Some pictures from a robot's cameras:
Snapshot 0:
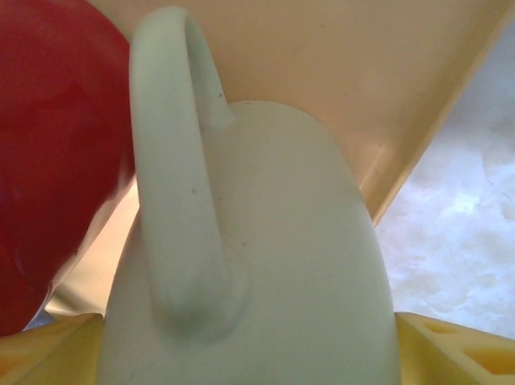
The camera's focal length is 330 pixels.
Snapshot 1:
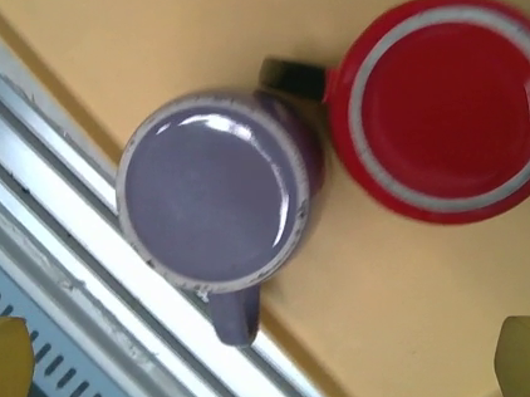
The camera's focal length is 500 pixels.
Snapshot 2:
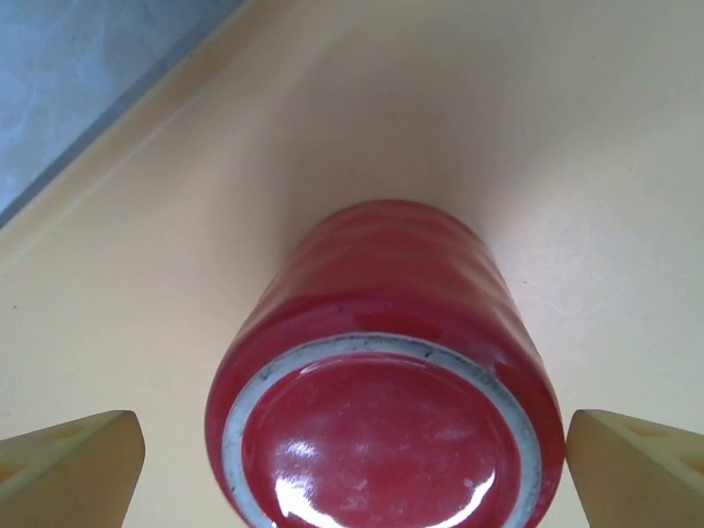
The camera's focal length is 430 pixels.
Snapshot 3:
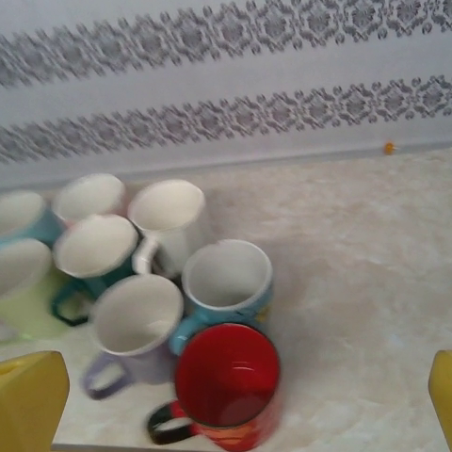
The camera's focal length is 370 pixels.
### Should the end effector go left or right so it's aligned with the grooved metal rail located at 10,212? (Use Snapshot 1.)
left

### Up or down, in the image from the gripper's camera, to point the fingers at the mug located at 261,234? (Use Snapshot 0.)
up

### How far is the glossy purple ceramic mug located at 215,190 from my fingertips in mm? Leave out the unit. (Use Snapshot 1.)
94

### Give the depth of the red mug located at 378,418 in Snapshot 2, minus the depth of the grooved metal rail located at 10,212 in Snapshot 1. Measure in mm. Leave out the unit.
-205

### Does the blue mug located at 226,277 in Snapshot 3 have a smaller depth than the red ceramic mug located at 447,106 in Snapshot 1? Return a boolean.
False

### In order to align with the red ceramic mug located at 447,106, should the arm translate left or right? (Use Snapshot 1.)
right

